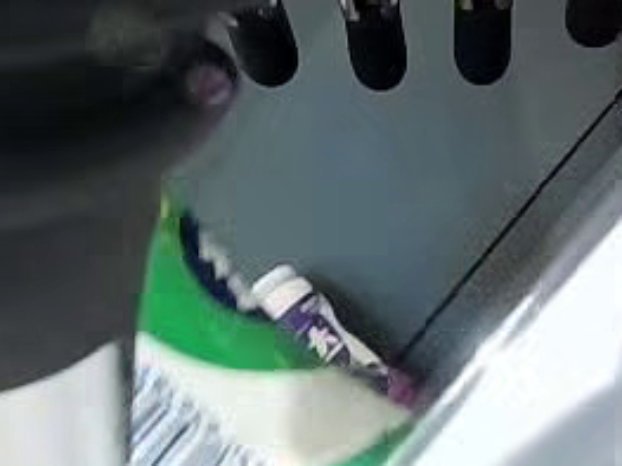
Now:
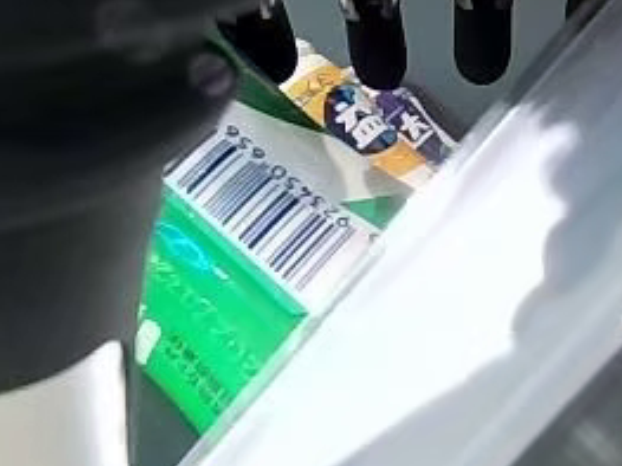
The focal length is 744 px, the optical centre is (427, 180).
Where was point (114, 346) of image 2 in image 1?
on the gripper
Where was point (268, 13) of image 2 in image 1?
on the gripper
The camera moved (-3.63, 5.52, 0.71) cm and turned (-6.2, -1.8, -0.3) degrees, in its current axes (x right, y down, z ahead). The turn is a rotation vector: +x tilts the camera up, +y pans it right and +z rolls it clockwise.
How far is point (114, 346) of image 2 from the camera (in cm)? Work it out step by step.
Match in image 1: it moves with the camera, so can't triangulate
Estimated depth ≈ 7.4 cm
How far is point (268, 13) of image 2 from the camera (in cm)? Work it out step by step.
Match in image 1: it moves with the camera, so can't triangulate
Estimated depth ≈ 18.4 cm
